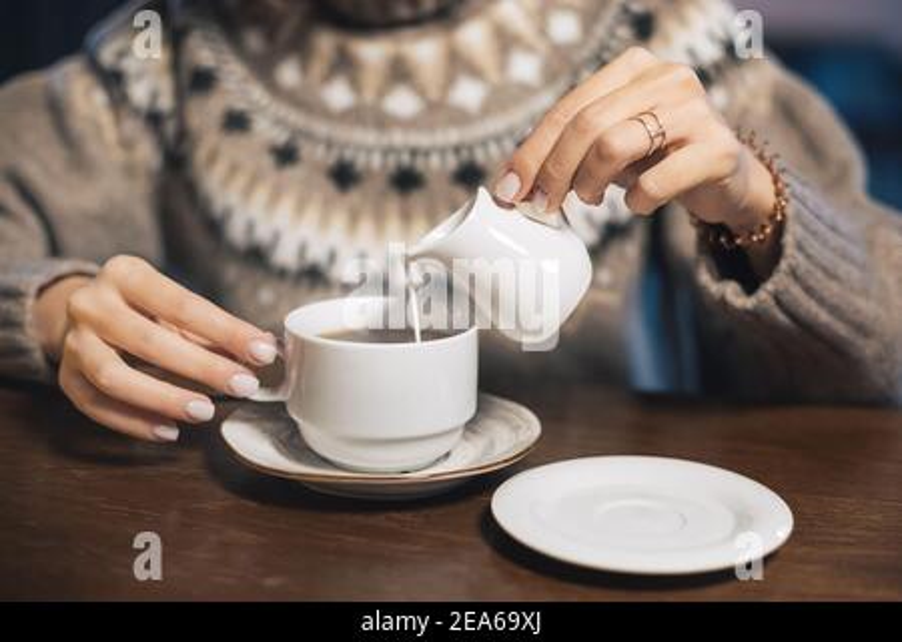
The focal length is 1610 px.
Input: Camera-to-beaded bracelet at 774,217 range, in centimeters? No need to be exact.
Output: 84
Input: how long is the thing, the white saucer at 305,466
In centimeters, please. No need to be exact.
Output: 14
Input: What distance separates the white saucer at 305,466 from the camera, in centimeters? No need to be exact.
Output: 72
